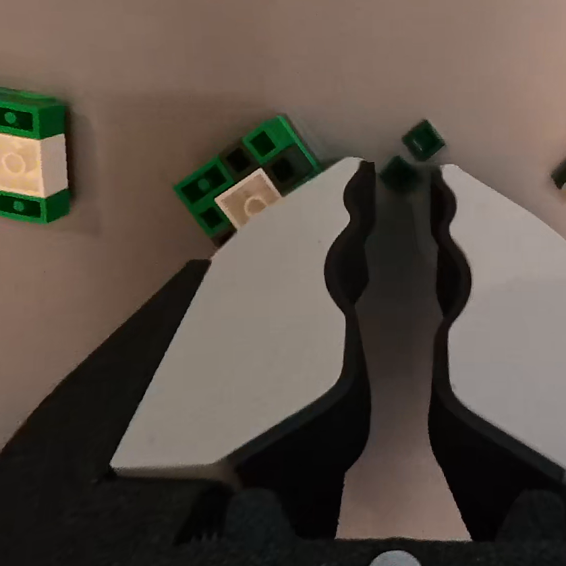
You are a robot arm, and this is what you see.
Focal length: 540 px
Question: From this vantage point, how far off is point x=251, y=320?
Answer: Seen from the camera, point x=251, y=320 lies at a depth of 0.087 m.

Question: Does the camera see point x=545, y=494 from a shorter distance than point x=410, y=276?
Answer: yes

Question: Under 0.2 m from the camera, point x=180, y=320?
Answer: yes

Question: Quick one: depth of point x=210, y=326?
Answer: From where the picture was taken, point x=210, y=326 is about 0.087 m away.

Question: Give me the range from the camera to point x=67, y=183.
Answer: Measured from the camera, point x=67, y=183 is 0.170 m away.

Question: How far does point x=359, y=187 lie from the point of view of this shot?
Answer: The estimated depth of point x=359, y=187 from the camera is 0.113 m.

Question: How far is point x=67, y=183 from point x=180, y=320?
Answer: The estimated distance from point x=180, y=320 to point x=67, y=183 is 0.099 m.

